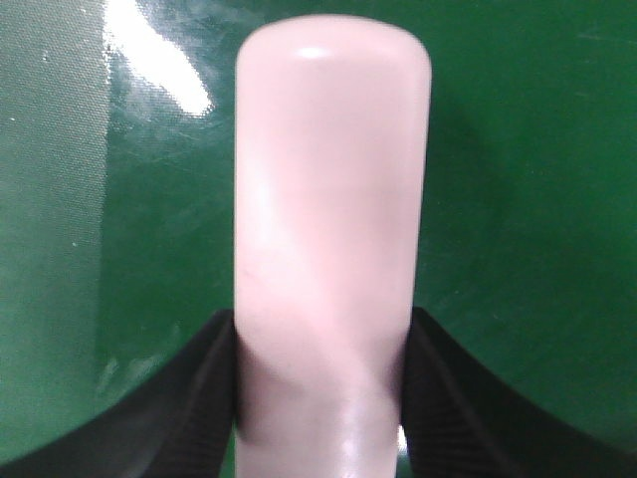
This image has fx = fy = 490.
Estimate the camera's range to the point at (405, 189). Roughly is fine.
10 cm
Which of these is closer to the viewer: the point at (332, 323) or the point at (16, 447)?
the point at (332, 323)
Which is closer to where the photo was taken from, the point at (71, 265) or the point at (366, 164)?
the point at (366, 164)
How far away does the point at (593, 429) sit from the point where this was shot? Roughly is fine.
25 cm
